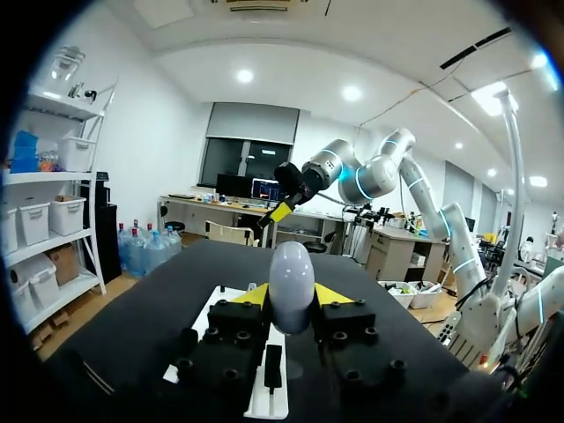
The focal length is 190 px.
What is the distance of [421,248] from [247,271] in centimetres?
218.4

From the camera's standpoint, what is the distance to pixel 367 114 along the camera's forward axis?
7.931ft

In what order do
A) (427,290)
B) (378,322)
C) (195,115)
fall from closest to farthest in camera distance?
(378,322) < (427,290) < (195,115)

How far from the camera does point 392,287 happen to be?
4.755 ft

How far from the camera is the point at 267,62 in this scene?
5.051ft

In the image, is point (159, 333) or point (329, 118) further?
point (329, 118)

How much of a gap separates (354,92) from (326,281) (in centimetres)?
240.1

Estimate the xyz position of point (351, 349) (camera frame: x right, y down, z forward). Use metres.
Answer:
(0.024, 0.053, 0.056)

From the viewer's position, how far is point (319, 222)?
2.721m

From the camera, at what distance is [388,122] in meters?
2.446

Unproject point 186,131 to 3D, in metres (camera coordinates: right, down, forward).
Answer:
(-1.692, -1.358, 2.452)

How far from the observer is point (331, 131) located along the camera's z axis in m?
2.851

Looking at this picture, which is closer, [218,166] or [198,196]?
[198,196]

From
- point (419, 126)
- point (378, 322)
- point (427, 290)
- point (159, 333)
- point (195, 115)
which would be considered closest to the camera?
point (159, 333)

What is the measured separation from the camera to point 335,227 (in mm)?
2614

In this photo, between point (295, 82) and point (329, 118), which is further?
point (329, 118)

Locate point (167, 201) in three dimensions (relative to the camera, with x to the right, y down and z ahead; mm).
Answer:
(-1879, -214, 2394)

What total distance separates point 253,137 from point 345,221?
194.3 centimetres

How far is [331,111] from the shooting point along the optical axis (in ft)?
8.638

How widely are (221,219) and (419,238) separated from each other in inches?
105.76

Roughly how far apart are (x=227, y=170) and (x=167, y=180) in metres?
1.016

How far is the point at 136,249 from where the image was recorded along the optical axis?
4.139 ft

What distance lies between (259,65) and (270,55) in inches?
9.50
